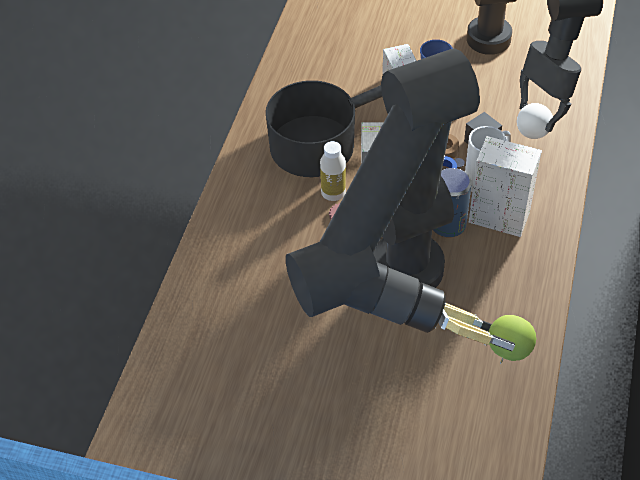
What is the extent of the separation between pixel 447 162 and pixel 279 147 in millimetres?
322

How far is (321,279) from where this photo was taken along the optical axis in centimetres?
153.0

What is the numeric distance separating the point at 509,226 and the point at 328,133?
1.366 feet

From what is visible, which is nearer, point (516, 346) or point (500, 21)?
point (516, 346)

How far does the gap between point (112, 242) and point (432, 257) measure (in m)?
1.199

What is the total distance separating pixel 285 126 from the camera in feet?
7.101

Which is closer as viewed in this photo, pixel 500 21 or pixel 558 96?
pixel 558 96

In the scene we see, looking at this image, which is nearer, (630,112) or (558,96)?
(558,96)

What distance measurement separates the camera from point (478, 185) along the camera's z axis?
6.289 feet

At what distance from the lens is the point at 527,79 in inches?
80.11

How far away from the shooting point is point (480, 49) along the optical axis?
7.477 ft

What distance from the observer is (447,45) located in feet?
7.182

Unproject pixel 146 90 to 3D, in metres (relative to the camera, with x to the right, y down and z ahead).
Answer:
(-0.511, -0.441, 3.213)

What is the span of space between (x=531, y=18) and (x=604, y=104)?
85.5cm

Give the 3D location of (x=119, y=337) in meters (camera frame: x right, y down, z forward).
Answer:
(-0.490, 0.238, 2.664)

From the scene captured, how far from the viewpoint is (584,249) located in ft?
9.183

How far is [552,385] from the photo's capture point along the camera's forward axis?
1.781 m

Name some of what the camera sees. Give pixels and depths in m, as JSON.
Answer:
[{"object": "ball", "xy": [533, 120], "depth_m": 2.010}, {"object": "pot", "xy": [312, 122], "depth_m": 2.169}]
